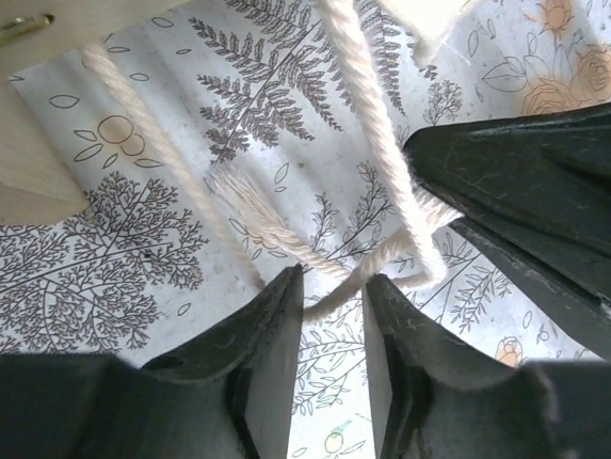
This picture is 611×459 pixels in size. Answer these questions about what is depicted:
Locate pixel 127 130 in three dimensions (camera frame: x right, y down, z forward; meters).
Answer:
(-0.062, -0.035, 0.164)

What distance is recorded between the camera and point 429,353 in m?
0.079

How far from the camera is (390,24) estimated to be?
192mm

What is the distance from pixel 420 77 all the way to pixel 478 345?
0.124 m

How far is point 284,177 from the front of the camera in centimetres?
18.0

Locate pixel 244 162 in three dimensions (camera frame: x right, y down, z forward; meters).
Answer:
(-0.023, -0.025, 0.176)

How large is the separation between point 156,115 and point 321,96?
0.063 m

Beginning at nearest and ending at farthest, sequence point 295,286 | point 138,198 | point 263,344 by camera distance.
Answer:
point 263,344 → point 295,286 → point 138,198

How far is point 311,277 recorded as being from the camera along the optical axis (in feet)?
0.600

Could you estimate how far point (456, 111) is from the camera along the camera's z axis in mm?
201

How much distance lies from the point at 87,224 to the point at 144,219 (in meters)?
0.018

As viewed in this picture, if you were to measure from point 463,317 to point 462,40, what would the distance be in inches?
4.96

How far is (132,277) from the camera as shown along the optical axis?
0.165 meters

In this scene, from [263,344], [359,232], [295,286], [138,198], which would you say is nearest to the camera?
[263,344]

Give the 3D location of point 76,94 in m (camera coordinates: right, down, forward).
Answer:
(-0.077, -0.046, 0.160)

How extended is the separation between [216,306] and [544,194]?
0.119 metres

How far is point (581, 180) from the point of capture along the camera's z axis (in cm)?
10.3

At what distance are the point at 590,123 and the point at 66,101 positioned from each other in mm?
160

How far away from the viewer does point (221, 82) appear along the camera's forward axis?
173mm

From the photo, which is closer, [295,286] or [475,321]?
[295,286]

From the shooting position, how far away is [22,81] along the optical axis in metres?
0.155

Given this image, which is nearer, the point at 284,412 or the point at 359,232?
the point at 284,412

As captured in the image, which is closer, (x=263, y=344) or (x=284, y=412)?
(x=263, y=344)
